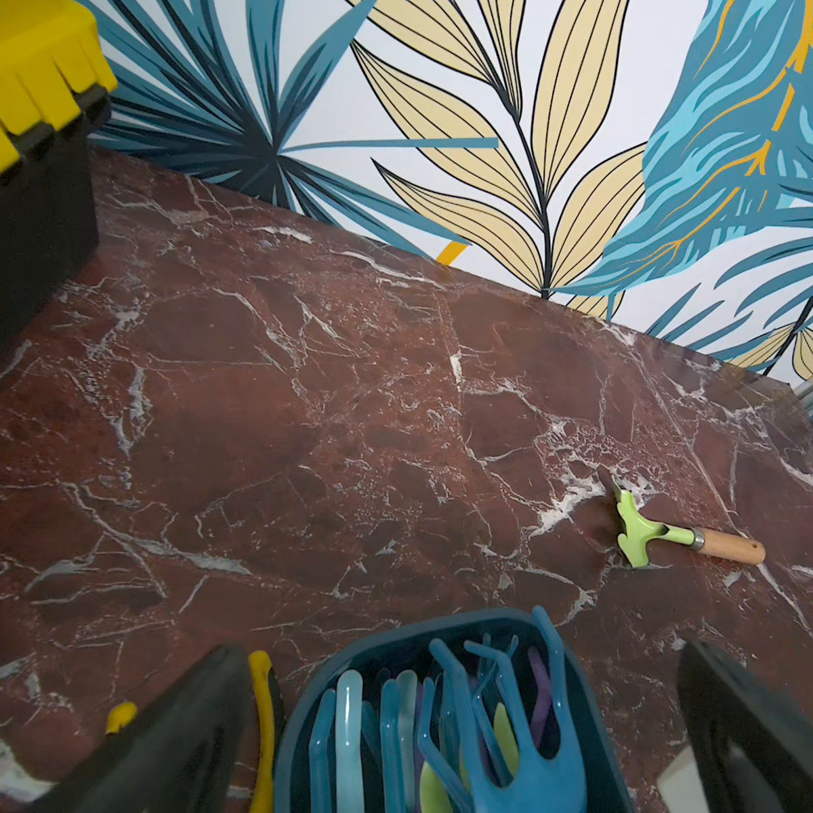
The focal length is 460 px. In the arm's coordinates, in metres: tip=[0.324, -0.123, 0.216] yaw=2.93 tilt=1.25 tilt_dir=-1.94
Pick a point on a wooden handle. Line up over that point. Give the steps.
Wooden handle: pixel (723, 546)
Going straight down, the gripper lands at: (306, 761)
Offset right in the image ≈ 0.362 m
Offset up in the image ≈ 0.178 m
Image right, in the arm's axes = (cos(yaw), sin(yaw)) = (cos(2.93), sin(2.93)) = (-0.978, 0.210)
Image up, in the arm's axes = (-sin(yaw), cos(yaw)) = (-0.210, -0.978)
Move = offset right × image right + offset up × image up = 0.362 × (-0.978, 0.210) + 0.178 × (-0.210, -0.978) = (-0.391, -0.098) m
Goal = tip + move = (0.324, -0.123) + (-0.391, -0.098) = (-0.067, -0.221) m
Length of the move = √((-0.391)² + (-0.098)²) = 0.403 m
Lined up before the move (within 0.02 m)? 0.403 ≥ 0.02, so no
